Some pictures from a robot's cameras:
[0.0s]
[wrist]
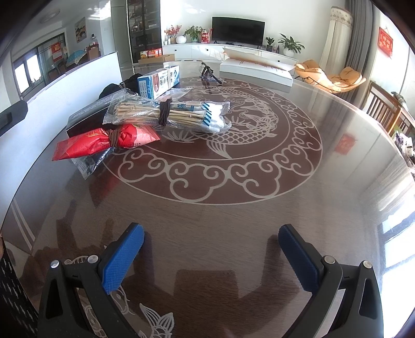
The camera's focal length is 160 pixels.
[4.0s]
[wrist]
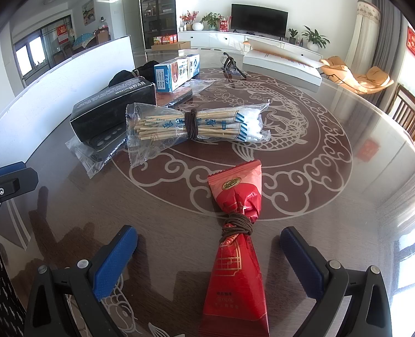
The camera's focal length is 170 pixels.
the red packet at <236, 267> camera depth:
8.1 cm
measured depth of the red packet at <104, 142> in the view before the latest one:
14.0 cm
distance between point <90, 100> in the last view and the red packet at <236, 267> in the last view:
22.2 cm
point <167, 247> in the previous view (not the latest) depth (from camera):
11.1 cm
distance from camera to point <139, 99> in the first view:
15.9 cm
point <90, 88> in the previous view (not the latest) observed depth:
24.5 cm
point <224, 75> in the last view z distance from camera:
30.9 cm
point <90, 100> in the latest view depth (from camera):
15.7 cm
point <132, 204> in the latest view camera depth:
13.0 cm
